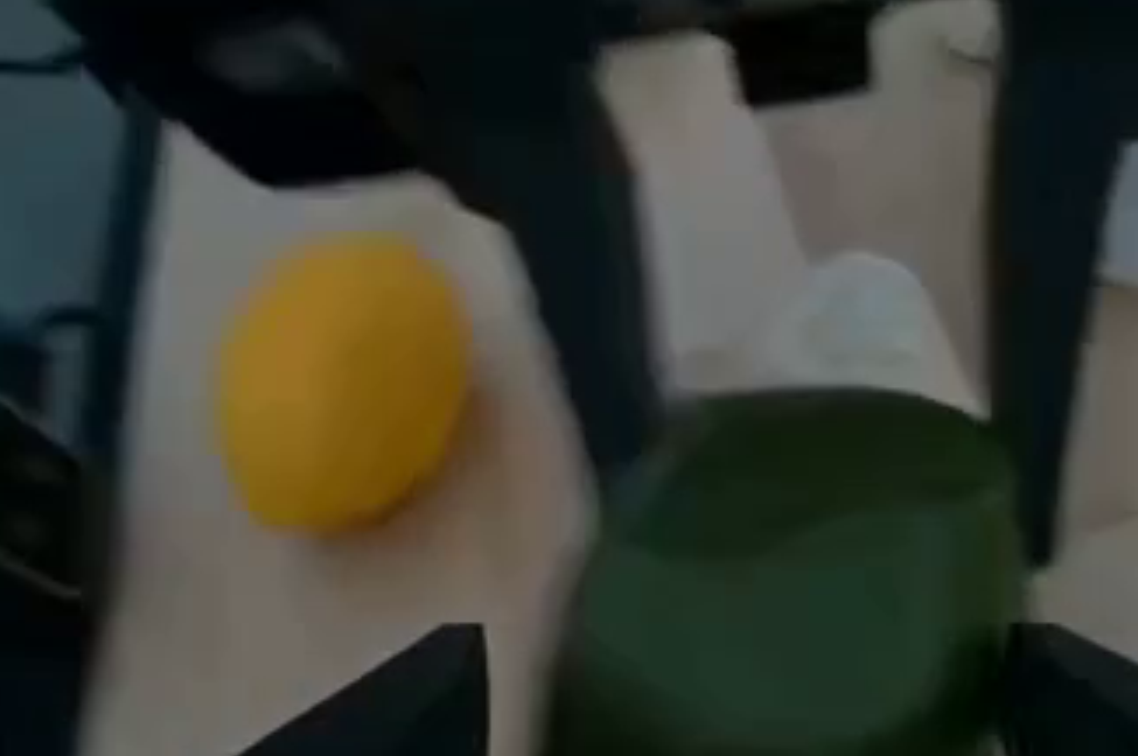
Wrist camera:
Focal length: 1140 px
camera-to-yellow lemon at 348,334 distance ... 26 centimetres
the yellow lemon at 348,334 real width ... 6 centimetres
